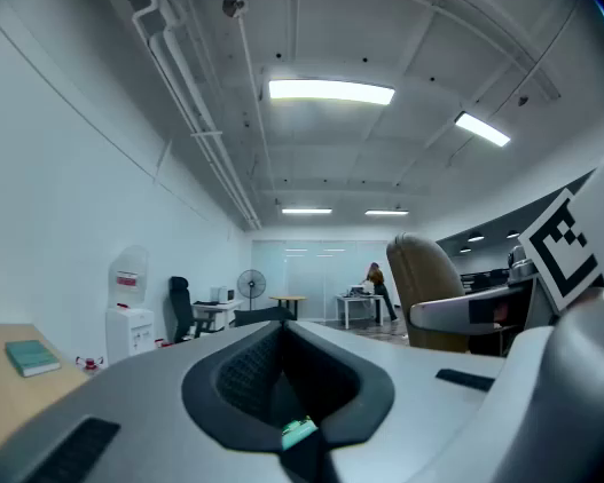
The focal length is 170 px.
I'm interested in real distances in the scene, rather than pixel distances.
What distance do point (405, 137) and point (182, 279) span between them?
4.931m

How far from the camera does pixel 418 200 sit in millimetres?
5672

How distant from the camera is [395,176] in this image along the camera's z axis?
4575mm

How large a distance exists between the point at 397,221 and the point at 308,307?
13.214ft

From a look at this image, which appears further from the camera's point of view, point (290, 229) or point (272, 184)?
point (290, 229)

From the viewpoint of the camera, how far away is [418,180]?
462.9 centimetres

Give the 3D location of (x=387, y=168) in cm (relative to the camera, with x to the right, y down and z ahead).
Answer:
(233.1, -192.5, 425.4)

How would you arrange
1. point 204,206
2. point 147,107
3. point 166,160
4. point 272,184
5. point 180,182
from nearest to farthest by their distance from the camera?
1. point 147,107
2. point 166,160
3. point 180,182
4. point 204,206
5. point 272,184

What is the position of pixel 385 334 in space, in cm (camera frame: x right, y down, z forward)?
(187.6, 206.1, 345.6)

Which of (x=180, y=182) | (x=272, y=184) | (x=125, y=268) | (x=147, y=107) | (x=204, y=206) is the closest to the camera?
(x=125, y=268)

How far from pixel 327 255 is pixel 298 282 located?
118.6 centimetres

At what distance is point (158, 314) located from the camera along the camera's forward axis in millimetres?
1593

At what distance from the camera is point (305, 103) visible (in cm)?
254.0

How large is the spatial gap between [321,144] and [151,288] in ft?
13.075

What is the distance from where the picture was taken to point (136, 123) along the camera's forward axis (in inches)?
44.84

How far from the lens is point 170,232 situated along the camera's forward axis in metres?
1.912

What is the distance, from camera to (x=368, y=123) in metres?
2.923

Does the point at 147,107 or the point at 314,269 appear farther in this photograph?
the point at 314,269

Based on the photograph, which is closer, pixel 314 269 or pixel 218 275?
pixel 218 275

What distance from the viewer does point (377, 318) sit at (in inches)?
174.94

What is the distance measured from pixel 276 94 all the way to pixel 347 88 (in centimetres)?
76.8

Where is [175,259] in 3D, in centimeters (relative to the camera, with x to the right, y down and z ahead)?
(-172.3, 25.8, 202.8)

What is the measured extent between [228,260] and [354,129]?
160.62 inches
